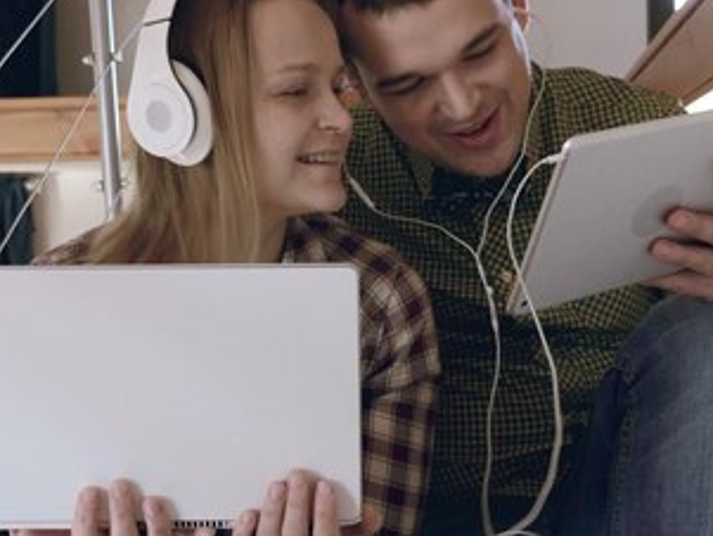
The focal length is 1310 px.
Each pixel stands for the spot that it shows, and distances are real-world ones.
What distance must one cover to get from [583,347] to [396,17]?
0.33m

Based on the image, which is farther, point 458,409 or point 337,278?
point 458,409

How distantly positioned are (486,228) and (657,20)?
1.77 metres

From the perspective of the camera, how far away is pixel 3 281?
77cm

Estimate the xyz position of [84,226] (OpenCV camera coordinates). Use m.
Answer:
(-0.77, -0.12, 3.68)

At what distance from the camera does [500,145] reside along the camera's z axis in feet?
3.80

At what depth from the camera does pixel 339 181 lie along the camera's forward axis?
106cm

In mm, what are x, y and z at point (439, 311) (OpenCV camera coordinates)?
(74, 39, 1176)

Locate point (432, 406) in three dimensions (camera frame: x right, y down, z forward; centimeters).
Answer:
(6, 11, 105)

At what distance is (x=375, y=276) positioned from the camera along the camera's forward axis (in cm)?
107

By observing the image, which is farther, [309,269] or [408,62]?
[408,62]

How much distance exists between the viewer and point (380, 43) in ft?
3.73

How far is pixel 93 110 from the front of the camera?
2788mm

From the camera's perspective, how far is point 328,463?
0.81 metres

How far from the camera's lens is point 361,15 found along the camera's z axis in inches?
45.3

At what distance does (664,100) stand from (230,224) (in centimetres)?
45

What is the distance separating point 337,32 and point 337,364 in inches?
17.9

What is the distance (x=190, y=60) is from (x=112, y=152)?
43 centimetres

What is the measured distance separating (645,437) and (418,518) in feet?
0.73

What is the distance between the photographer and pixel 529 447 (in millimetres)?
1136

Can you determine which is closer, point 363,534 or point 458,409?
point 363,534
